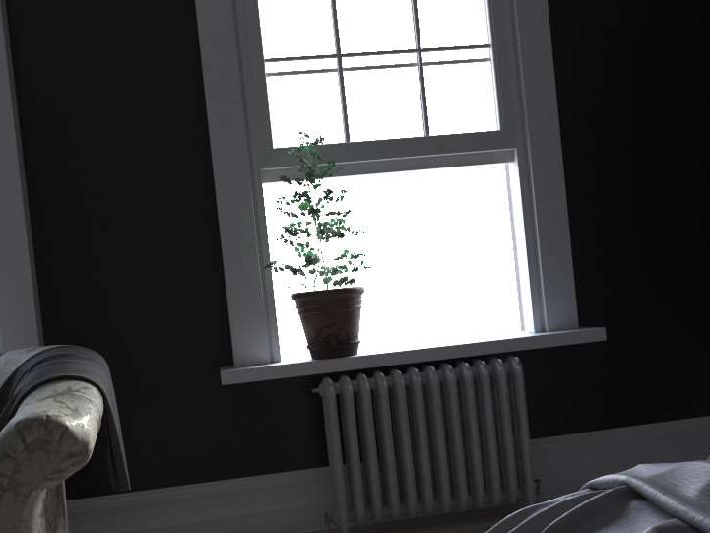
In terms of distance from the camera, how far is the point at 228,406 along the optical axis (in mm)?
4496

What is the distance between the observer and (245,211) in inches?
174

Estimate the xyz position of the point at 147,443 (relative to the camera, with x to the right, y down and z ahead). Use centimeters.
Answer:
(-107, 91, 442)

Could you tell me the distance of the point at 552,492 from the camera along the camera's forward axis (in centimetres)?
472

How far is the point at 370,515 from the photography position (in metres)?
4.29

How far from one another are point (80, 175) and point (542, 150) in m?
2.40

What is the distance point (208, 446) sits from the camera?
14.7 ft

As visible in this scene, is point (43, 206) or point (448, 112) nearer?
point (43, 206)

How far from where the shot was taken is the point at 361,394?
425 centimetres

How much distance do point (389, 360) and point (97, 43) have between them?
218cm

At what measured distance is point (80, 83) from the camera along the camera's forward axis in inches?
175

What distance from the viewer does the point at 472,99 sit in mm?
4703

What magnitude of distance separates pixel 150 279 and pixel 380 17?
5.94 ft

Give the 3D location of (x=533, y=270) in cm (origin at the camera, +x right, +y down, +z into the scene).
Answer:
(95, 2, 469)

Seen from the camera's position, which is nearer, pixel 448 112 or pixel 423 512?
pixel 423 512

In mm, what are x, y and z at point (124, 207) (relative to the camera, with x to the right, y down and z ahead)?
(-1177, -301, 4463)

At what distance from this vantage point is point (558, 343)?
4496 millimetres

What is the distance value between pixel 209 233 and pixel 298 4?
127 cm

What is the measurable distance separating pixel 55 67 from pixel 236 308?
4.99ft

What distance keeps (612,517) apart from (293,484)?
277 cm
